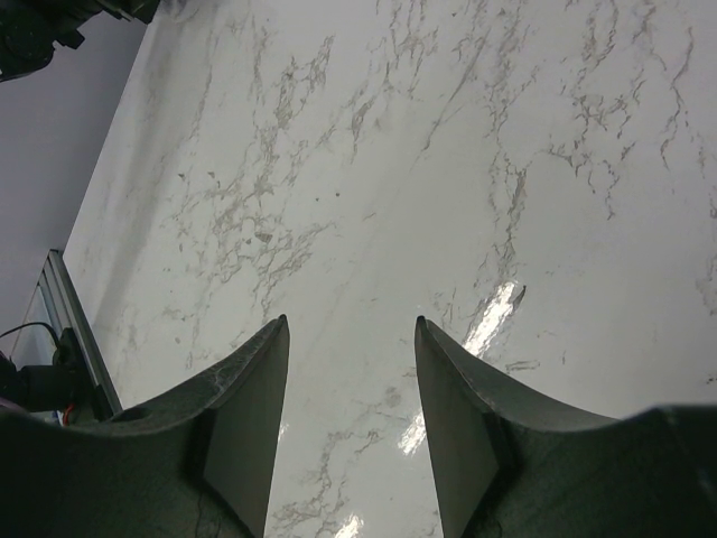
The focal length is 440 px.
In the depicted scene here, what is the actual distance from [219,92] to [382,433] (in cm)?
40.9

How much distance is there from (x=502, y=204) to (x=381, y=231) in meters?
0.089

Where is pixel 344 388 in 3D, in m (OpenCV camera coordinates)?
(-0.009, 0.086, 0.317)

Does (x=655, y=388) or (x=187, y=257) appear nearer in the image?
(x=655, y=388)

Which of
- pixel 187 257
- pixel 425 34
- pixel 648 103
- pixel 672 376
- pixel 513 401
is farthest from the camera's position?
pixel 187 257

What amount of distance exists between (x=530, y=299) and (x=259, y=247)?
25.0 centimetres

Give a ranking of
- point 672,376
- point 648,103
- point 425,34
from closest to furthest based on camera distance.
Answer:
point 672,376 < point 648,103 < point 425,34

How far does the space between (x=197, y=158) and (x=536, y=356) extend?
16.68 inches

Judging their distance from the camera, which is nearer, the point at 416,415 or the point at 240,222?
the point at 416,415

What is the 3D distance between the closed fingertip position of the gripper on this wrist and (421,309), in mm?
144

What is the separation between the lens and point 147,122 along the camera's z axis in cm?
61.0

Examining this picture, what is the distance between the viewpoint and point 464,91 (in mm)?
288

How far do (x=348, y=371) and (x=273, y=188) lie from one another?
0.185 meters

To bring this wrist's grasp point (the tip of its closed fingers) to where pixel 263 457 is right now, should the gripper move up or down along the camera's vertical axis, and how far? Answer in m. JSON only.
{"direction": "down", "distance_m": 0.026}

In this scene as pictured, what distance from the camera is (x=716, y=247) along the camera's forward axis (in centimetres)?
19.4

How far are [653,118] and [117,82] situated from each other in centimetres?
78.4

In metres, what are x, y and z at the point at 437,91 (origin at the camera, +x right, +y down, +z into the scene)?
(0.056, -0.124, 0.302)

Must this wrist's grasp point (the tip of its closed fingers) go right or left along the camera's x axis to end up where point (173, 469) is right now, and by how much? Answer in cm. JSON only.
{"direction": "left", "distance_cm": 2.2}

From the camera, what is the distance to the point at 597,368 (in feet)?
0.711

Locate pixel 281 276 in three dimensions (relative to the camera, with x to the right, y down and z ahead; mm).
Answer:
(-64, 5, 379)

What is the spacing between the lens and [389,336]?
0.980 ft

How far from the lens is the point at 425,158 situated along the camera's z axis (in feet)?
0.988

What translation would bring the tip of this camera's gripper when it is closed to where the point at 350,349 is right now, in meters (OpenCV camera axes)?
(-0.003, 0.037, 0.170)

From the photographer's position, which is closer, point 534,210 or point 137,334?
point 534,210

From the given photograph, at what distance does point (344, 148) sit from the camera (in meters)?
0.352

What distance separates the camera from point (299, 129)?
0.392 metres

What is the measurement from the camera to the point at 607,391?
21.3 cm
